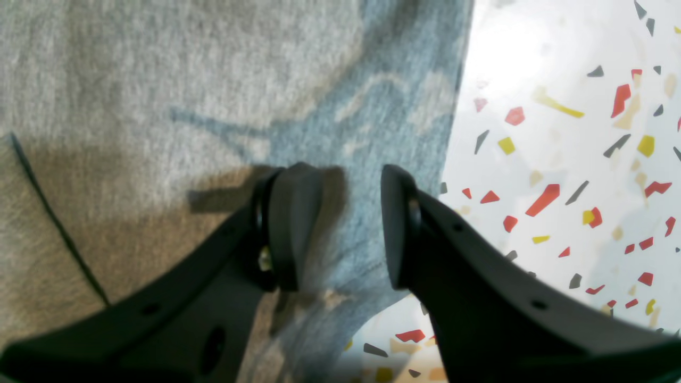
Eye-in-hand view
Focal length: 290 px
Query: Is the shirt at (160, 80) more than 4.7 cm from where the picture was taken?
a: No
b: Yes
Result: b: Yes
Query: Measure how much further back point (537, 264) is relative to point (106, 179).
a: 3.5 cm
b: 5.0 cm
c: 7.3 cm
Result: a: 3.5 cm
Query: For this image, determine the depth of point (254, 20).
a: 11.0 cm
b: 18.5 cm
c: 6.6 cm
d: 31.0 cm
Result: a: 11.0 cm
